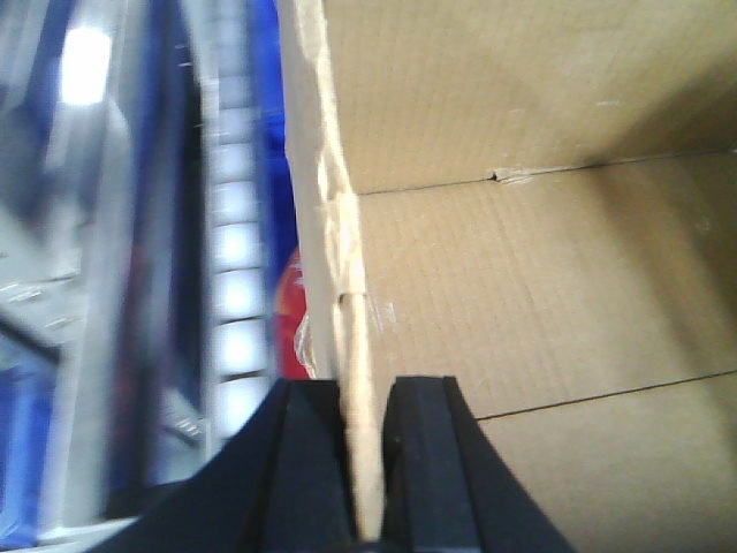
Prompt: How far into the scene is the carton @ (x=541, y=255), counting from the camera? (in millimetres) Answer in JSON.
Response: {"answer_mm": 346}

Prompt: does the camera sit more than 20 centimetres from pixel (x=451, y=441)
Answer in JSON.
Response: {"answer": false}

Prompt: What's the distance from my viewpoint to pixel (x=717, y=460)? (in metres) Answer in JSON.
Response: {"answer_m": 0.297}

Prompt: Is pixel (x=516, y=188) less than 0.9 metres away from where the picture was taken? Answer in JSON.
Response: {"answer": true}

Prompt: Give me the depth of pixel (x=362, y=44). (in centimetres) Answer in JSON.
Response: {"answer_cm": 25.8}

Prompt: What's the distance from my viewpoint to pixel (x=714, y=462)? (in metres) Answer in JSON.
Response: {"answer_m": 0.296}

